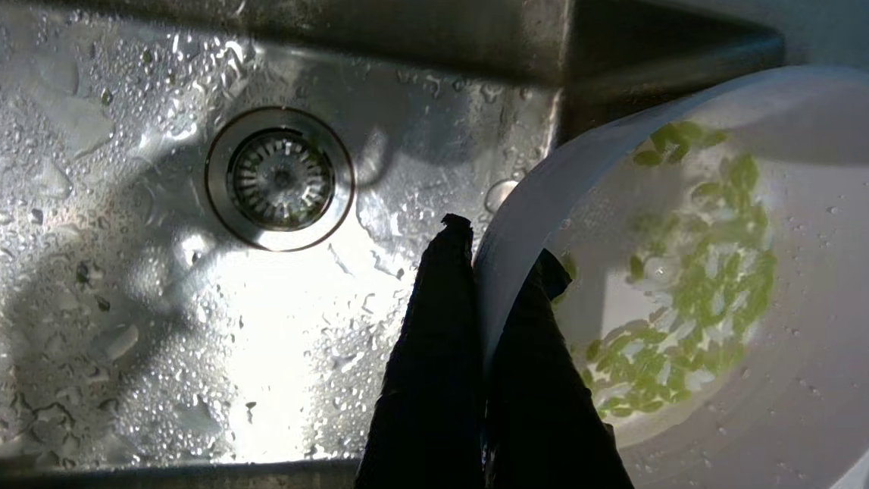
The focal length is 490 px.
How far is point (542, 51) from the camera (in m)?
0.40
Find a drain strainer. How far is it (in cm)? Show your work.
Pixel: (278, 164)
Opposite edges: (206, 179), (353, 179)
Apparent size = 353 - 206 = 147 px
Real size ≈ 11.7 cm
Depth = focal length * real size / apparent size = 490 * 11.7 / 147 = 39.0 cm
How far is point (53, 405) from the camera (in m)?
0.41
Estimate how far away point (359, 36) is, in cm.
38.2
